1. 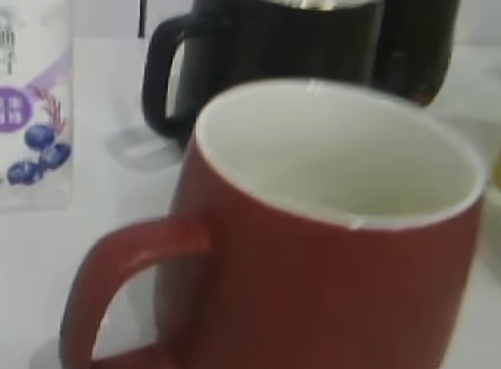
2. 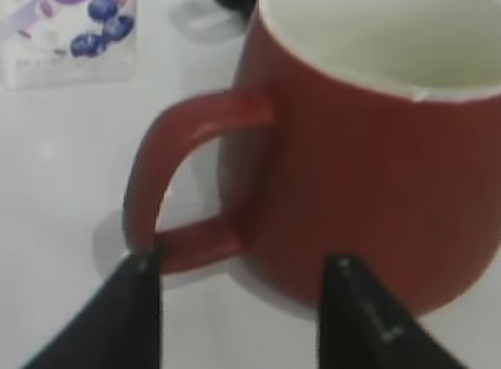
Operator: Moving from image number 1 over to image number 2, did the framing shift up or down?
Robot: Down.
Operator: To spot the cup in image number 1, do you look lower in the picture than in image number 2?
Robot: Yes.
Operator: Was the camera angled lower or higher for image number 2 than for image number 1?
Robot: Lower.
